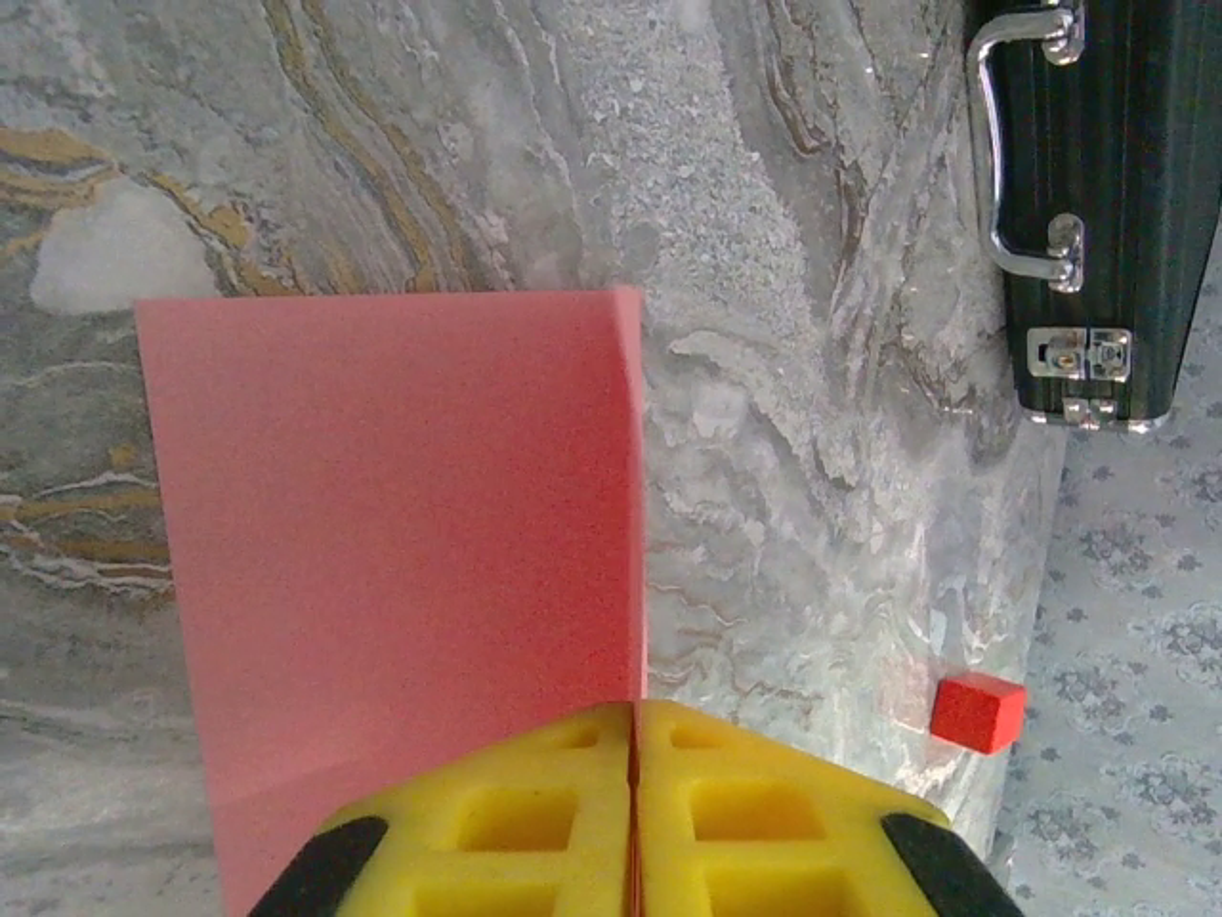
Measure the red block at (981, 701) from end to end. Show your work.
Real size ≈ 3.8 cm
Edge pixels: (970, 747), (987, 677)
Apparent size = sqrt((987 - 970)^2 + (747 - 677)^2) = 72 px
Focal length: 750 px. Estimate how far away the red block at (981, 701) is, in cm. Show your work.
Depth = focal length * real size / apparent size = 750 * 3.8 / 72 = 39.6 cm
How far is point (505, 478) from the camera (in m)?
0.13
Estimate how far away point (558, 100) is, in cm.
13.9
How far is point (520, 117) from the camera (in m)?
0.13
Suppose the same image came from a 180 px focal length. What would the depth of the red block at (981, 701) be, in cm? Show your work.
Depth = focal length * real size / apparent size = 180 * 3.8 / 72 = 9.5 cm
